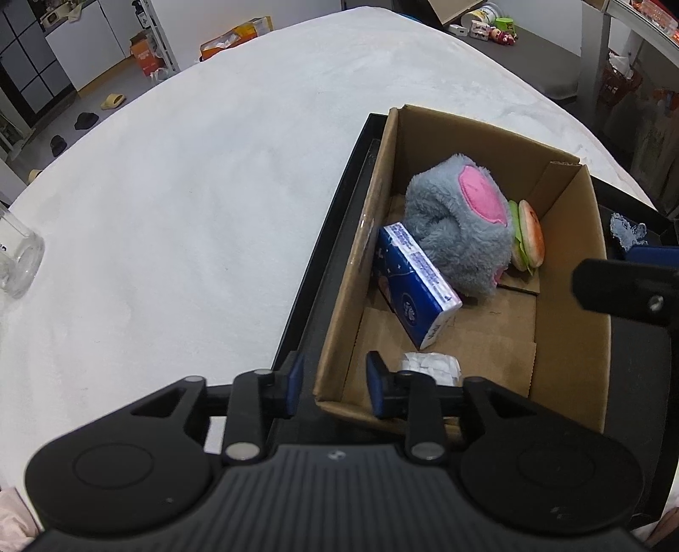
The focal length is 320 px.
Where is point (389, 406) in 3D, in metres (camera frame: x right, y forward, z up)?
(0.018, 0.095, -0.039)

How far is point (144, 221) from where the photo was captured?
310 mm

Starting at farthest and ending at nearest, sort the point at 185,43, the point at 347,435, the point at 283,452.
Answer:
the point at 185,43, the point at 347,435, the point at 283,452

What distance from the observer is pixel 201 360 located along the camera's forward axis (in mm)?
238

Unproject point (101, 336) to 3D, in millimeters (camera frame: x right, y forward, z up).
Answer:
(-239, 256, -54)

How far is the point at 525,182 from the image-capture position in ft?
0.682

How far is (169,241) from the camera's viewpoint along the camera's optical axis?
293 millimetres

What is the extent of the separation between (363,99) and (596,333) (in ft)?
1.201

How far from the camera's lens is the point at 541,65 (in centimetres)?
45.5

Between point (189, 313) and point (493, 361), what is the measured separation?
251 millimetres

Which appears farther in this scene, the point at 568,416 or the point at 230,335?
the point at 230,335

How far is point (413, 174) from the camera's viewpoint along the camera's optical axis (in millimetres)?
242

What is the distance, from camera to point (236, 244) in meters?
0.280

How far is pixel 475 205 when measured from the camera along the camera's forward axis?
0.574 feet

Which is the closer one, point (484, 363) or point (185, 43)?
point (484, 363)

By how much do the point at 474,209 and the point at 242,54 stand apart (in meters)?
0.547

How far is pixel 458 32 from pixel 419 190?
637 millimetres

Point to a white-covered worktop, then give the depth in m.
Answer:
(170,212), 0.310 m
